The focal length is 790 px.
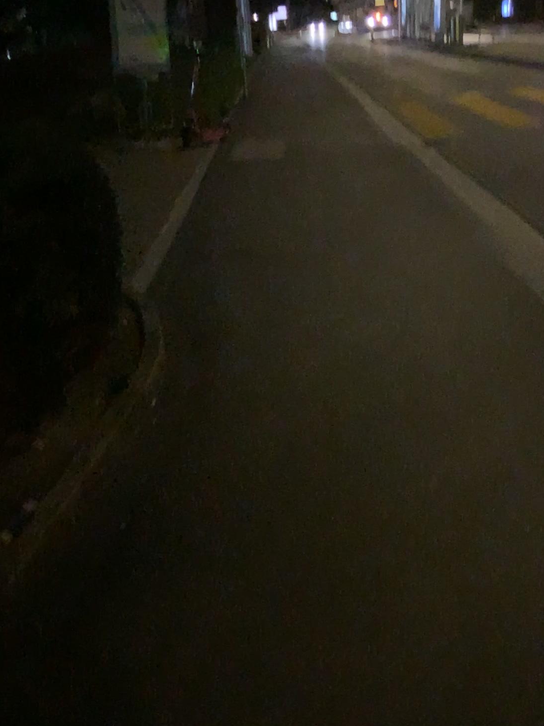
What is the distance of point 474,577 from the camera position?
86.7 inches

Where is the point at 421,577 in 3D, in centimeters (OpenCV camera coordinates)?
(41, 59, 221)

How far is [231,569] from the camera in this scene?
88.4 inches

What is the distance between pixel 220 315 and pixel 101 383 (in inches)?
43.2

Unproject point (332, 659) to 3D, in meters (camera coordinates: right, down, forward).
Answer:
(0.15, 0.72, 1.93)

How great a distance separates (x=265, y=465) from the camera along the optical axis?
279 centimetres

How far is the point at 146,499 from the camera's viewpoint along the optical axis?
2.59 m

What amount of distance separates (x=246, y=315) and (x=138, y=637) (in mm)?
2361

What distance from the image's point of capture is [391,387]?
3353mm

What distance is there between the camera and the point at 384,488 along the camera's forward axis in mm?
2640

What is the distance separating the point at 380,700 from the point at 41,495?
124 cm

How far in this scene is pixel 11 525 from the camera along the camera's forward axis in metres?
2.33

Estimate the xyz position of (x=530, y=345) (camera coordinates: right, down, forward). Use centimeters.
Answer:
(120, -8, 374)

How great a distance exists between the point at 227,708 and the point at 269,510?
2.63ft

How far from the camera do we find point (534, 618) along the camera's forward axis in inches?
80.5

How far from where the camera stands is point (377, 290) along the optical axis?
14.7ft
